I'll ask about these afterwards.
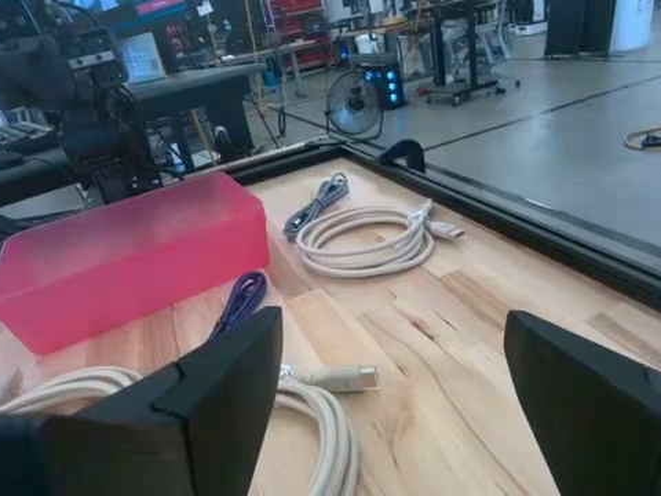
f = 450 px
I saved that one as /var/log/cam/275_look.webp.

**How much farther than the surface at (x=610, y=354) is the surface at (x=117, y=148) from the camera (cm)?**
57.5 cm.

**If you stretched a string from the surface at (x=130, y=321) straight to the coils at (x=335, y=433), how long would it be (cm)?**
26.6 cm.

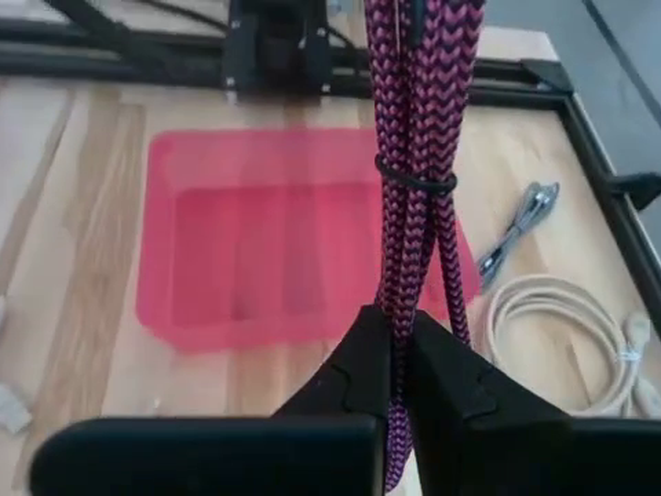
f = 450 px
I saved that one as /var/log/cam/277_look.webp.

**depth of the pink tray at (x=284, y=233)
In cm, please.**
43.1 cm.

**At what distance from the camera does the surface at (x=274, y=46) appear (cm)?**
50.8 cm.

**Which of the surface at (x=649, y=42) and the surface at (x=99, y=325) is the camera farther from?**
The surface at (x=649, y=42).

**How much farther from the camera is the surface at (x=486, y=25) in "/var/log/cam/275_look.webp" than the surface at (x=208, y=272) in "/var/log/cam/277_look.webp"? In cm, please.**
459.4 cm.

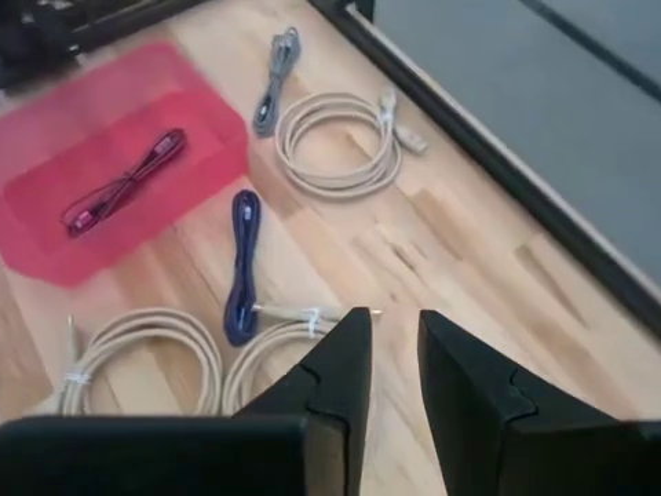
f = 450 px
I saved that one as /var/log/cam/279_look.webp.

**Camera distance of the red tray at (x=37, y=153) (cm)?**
52.9 cm.

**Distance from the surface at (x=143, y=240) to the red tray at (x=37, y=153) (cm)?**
17.6 cm.

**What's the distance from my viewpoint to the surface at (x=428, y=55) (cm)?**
185.7 cm.

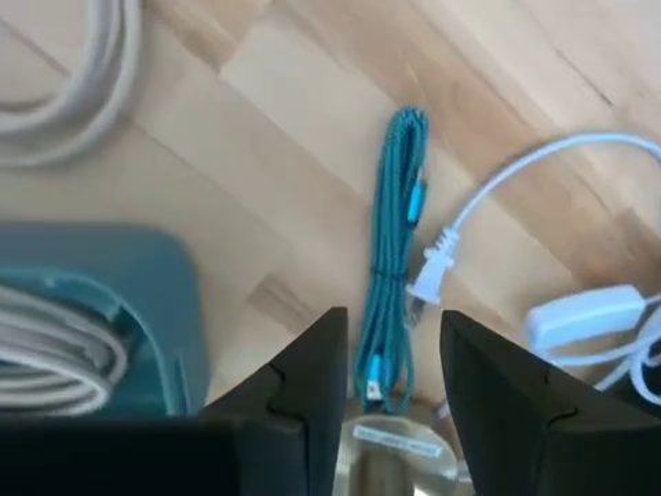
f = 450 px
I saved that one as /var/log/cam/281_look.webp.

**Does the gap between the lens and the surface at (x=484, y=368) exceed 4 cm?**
Yes.

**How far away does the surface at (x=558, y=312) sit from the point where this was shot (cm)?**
23.2 cm.

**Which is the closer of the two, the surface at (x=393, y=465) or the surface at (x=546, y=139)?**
The surface at (x=546, y=139).

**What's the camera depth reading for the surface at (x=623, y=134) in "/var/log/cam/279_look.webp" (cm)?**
162.4 cm.

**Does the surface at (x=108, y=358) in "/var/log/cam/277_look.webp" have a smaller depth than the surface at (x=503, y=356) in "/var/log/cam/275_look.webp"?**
No.

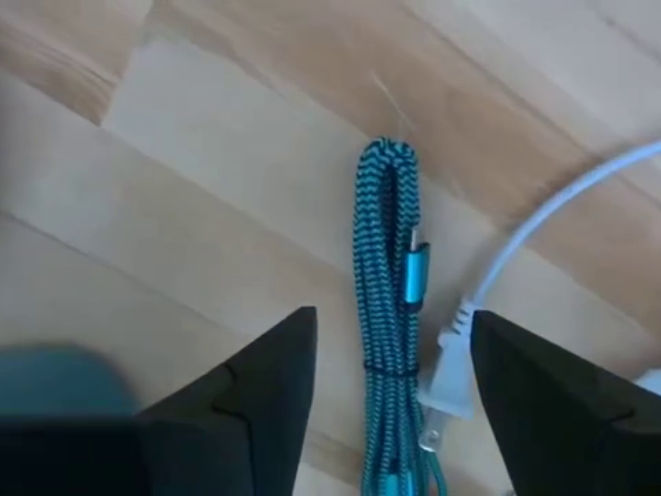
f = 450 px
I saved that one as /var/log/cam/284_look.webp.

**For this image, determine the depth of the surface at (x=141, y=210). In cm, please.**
15.4 cm.

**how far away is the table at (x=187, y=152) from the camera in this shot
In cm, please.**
14.4 cm.

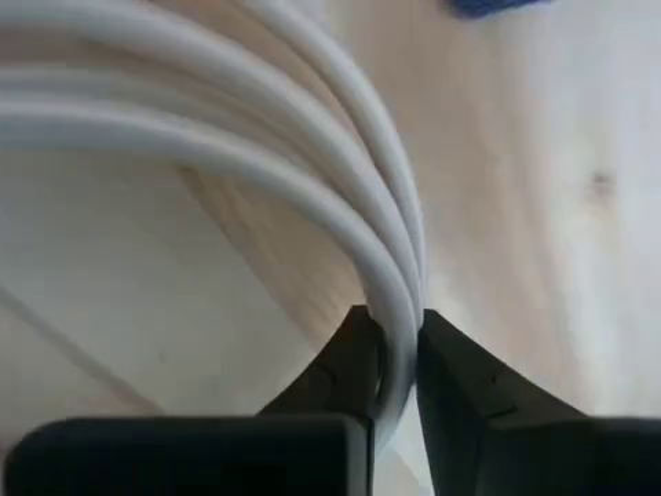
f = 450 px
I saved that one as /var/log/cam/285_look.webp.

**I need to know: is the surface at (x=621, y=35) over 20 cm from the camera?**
No.

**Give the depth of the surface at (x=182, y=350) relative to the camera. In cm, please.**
11.9 cm.

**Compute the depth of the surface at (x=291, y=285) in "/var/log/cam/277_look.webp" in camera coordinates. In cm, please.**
40.2 cm.

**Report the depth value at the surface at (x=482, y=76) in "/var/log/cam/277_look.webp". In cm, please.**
58.5 cm.

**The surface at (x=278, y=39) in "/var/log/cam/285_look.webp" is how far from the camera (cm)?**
8.5 cm.

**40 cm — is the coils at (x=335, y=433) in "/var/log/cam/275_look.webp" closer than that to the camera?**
Yes.

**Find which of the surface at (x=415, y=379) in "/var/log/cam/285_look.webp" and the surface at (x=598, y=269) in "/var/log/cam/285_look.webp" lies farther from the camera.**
The surface at (x=598, y=269) in "/var/log/cam/285_look.webp".

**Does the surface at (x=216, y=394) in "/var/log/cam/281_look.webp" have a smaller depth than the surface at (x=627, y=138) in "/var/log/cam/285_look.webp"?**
No.

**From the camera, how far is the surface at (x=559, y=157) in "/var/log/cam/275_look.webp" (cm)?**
303.5 cm.

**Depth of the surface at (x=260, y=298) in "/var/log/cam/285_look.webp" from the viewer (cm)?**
11.7 cm.

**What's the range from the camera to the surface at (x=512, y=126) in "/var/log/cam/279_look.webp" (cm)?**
166.3 cm.

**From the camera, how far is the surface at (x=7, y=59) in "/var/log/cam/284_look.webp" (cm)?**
13.6 cm.

